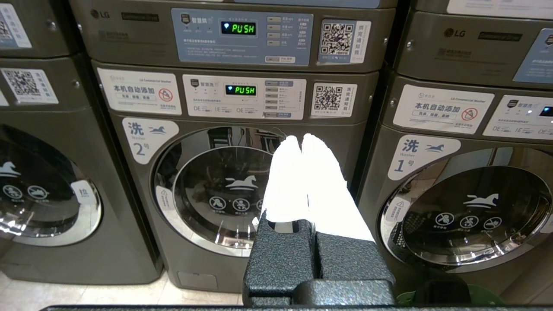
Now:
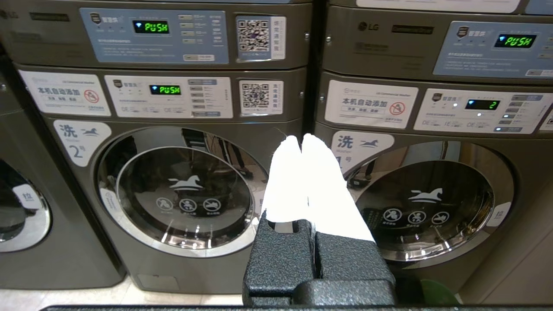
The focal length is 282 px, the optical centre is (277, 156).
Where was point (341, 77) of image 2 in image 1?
[416, 81]
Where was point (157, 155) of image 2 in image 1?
[219, 155]
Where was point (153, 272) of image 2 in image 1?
[194, 270]
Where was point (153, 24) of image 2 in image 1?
[240, 25]
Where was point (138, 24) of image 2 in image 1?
[226, 25]
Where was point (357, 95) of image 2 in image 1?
[430, 100]
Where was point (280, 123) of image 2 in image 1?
[346, 126]
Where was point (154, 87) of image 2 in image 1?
[229, 87]
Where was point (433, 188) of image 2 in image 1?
[490, 193]
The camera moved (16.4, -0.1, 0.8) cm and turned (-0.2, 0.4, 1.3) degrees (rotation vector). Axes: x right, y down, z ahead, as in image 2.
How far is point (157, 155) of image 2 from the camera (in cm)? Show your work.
Match in image 1: (219, 155)
Lens distortion: small
With the camera's turn undone = (219, 155) rotated by (0.2, -0.4, -1.3) degrees = (217, 155)
Parallax in x = 217 - 157 = 60 px
Pixels from centre = 217 - 277 = -60 px
Depth = (focal length * move right - pixels from centre * move ahead) / parallax = (282 * 16.4 - (-60) * 0.8) / 60 = (4624.8 - (-48)) / 60 = 4672.8 / 60 = 77.9 cm
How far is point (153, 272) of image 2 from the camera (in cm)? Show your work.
Match in image 1: (194, 270)
Lens distortion: small
With the camera's turn undone = (194, 270) rotated by (0.2, -0.4, -1.3) degrees = (195, 271)
Parallax in x = 195 - 153 = 42 px
Pixels from centre = 195 - 277 = -82 px
Depth = (focal length * move right - pixels from centre * move ahead) / parallax = (282 * 16.4 - (-82) * 0.8) / 42 = (4624.8 - (-65.6)) / 42 = 4690.4 / 42 = 111.7 cm
